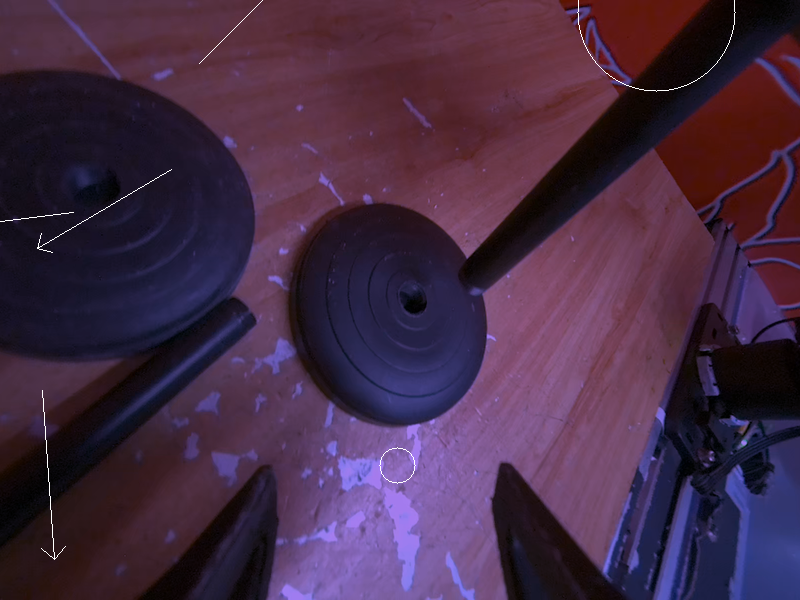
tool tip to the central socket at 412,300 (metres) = 0.103
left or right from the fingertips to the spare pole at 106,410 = left
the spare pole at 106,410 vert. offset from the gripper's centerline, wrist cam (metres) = up 0.005
